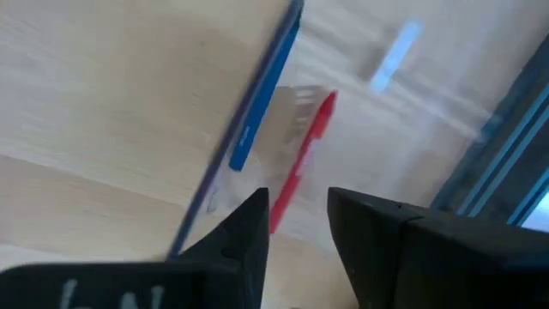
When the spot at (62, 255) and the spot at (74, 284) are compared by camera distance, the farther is the spot at (62, 255).
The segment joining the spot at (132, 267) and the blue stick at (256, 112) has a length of 5 inches.
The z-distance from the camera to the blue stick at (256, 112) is 6 inches.
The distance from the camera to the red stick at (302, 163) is 7 inches.
